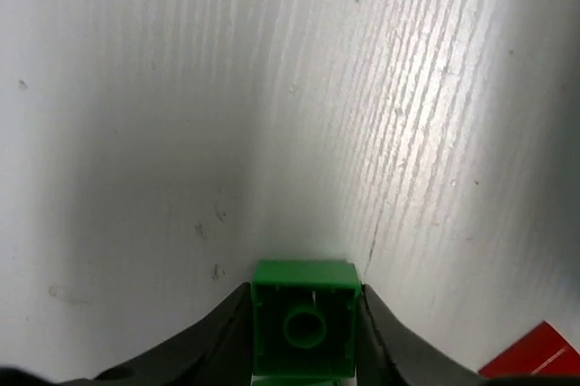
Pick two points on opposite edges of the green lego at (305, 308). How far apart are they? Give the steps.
True size ≈ 3.7 cm
Edge pixels: (304, 376), (306, 262)
Apparent size = √((306 − 304)² + (376 − 262)²) = 114 px
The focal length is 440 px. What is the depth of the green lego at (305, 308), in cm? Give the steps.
Depth = focal length × true size ÷ apparent size = 440 × 3.7 ÷ 114 = 14.3 cm
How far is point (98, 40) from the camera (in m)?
0.126
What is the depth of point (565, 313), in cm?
16.0
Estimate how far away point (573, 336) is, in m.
0.163
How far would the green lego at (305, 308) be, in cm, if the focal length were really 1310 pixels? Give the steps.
Depth = focal length × true size ÷ apparent size = 1310 × 3.7 ÷ 114 = 42.5 cm
